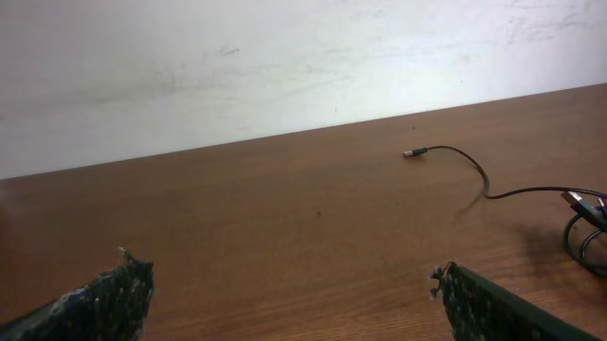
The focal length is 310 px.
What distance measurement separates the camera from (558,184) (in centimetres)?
38.9

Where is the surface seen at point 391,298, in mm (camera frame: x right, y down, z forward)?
(79, 116, 279)

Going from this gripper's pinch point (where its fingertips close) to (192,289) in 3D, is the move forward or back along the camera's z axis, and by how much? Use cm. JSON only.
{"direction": "forward", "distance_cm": 22.0}

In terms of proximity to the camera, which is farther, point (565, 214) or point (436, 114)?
point (436, 114)

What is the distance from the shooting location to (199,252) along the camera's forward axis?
0.361 meters

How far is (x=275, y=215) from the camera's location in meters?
0.406

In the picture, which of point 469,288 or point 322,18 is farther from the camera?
point 322,18

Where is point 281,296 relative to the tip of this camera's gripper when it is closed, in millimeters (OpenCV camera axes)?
(-21, 87, 200)

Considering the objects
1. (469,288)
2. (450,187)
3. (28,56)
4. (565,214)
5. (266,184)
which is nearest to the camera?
(469,288)

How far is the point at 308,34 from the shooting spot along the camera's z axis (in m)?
0.551

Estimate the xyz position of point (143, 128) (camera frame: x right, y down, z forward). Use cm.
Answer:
(-31.4, -8.4, 59.9)

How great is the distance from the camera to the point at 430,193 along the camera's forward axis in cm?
40.6

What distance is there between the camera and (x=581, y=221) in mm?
330

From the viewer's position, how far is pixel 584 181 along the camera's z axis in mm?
388

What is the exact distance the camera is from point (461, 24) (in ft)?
1.872

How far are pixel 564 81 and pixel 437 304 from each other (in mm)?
661

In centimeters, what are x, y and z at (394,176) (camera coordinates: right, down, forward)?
(13.2, 0.8, 45.3)

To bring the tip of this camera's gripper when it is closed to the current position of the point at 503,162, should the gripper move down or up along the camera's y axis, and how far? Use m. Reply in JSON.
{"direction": "up", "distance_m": 0.047}

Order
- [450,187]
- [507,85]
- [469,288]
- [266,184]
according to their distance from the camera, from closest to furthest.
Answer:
[469,288] < [450,187] < [266,184] < [507,85]

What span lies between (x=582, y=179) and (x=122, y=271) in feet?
1.681

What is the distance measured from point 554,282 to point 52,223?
2.053 ft

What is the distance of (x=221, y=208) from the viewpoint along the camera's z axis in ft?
1.421

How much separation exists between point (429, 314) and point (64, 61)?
2.177 feet

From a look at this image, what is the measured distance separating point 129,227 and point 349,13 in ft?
1.622

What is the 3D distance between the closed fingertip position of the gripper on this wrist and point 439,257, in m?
0.264

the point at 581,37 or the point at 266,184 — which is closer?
the point at 266,184

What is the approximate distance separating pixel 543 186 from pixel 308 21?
43.8 cm
